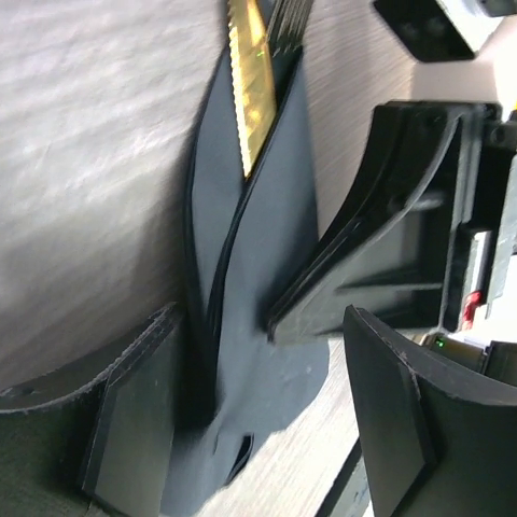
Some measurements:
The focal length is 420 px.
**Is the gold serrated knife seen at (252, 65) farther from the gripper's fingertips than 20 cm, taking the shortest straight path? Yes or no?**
No.

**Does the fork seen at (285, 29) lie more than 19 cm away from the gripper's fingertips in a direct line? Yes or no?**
No.

